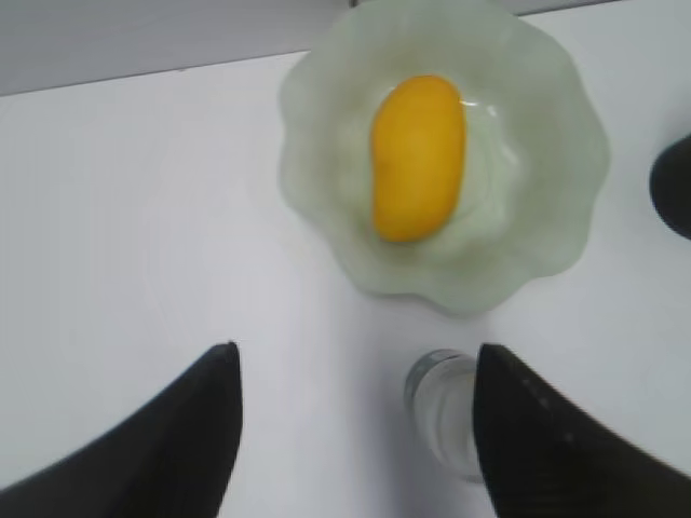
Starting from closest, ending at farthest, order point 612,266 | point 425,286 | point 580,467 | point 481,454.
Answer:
point 580,467
point 481,454
point 425,286
point 612,266

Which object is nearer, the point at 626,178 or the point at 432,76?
the point at 432,76

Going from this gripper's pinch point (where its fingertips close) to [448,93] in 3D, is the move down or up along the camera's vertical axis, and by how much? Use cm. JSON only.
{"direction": "up", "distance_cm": 12.8}

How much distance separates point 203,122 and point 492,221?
8.97 inches

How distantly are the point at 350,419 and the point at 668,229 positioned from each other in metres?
0.267

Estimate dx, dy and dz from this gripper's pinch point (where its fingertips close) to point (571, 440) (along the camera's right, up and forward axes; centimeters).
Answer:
(3.1, 0.2, -4.2)

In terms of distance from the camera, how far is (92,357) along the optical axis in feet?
1.247

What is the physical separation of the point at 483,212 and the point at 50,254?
0.317 m

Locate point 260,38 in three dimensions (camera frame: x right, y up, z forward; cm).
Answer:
(-6.2, 14.7, 38.8)

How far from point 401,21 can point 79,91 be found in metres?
0.247

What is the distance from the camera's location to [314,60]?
14.33 inches

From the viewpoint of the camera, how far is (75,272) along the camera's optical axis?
389 millimetres

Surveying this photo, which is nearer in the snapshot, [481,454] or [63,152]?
[481,454]

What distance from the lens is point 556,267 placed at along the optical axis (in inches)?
13.66

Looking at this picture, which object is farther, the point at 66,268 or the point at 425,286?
the point at 66,268

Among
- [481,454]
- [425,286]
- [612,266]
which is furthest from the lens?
[612,266]

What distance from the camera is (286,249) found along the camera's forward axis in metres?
0.389

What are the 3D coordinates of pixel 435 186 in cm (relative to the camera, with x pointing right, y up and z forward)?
(5.7, 3.4, 33.7)

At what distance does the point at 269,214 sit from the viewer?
393mm

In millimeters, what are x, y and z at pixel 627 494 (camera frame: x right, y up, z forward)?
(34, -31, 65)

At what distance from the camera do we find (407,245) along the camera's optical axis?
0.370m

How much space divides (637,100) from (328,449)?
1.121 feet

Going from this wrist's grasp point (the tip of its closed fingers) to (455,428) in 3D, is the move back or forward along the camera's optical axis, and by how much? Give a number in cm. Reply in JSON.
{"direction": "forward", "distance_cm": 14.4}

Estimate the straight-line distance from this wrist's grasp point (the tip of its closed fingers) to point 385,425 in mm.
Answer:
270

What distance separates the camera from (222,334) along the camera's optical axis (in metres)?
0.381

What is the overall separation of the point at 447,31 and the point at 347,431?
286 millimetres

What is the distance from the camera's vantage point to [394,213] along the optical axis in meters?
0.343
